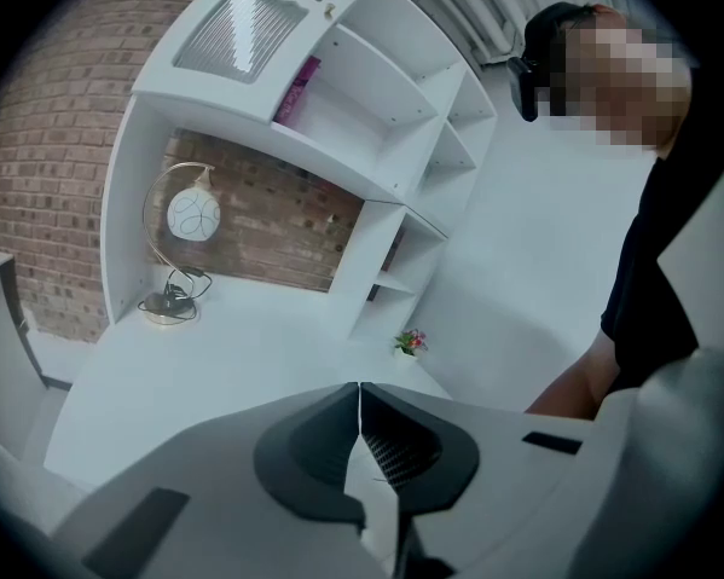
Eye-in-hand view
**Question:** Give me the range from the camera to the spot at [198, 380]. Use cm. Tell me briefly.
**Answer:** The spot at [198, 380] appears at a camera distance of 28.3 cm.

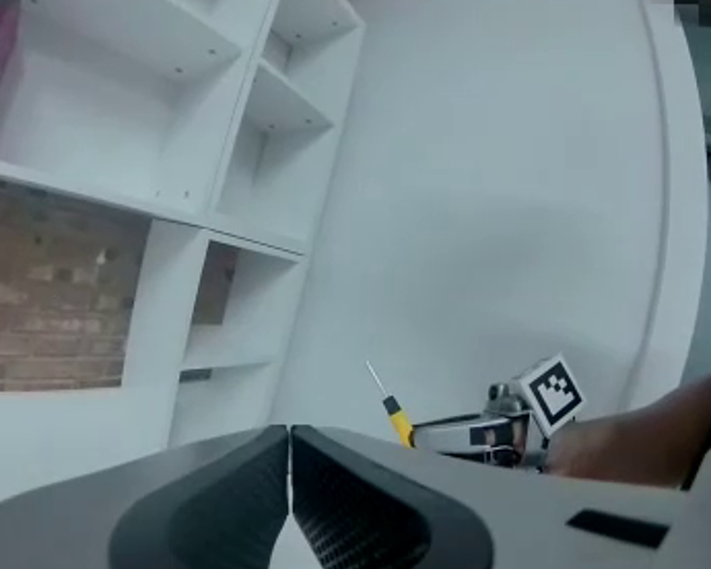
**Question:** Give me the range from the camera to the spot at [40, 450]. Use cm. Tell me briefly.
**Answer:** The spot at [40, 450] appears at a camera distance of 38.2 cm.

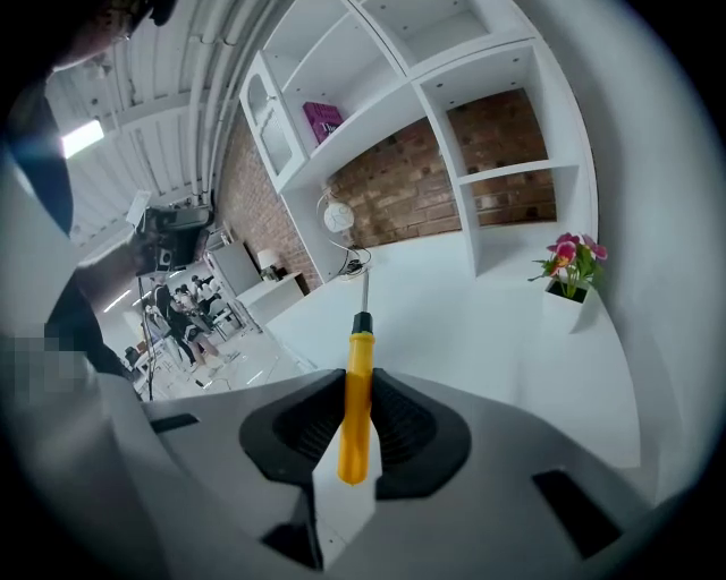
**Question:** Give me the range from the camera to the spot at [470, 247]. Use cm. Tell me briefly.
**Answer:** The spot at [470, 247] appears at a camera distance of 37.4 cm.

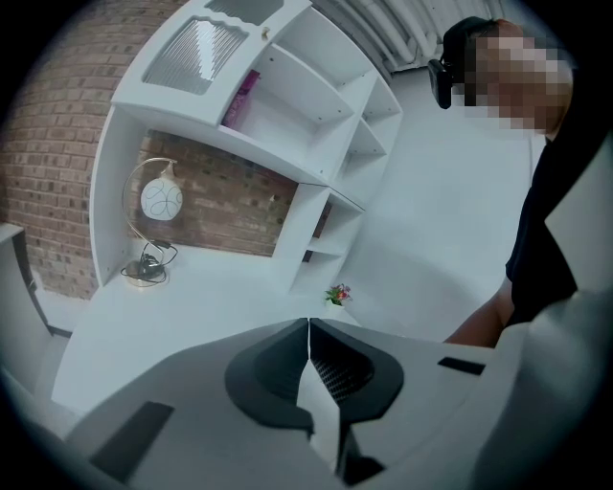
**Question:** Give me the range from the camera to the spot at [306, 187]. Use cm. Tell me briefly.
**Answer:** The spot at [306, 187] appears at a camera distance of 63.4 cm.

